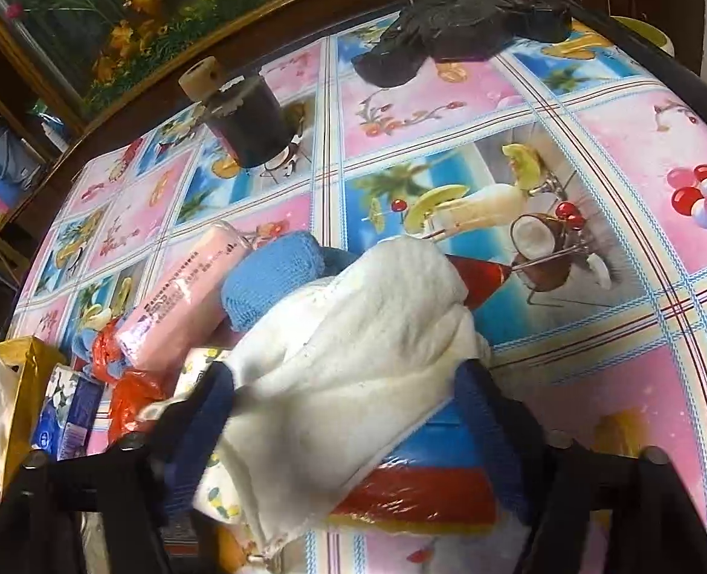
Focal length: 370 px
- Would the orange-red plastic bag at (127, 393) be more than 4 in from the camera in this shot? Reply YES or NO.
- YES.
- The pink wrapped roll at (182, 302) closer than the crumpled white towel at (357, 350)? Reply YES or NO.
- NO.
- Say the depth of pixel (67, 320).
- 29.2 cm.
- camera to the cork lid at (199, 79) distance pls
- 22.2 cm.
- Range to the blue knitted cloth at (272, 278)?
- 14.0 cm.
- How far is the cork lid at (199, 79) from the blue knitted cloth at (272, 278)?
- 18.4 cm.
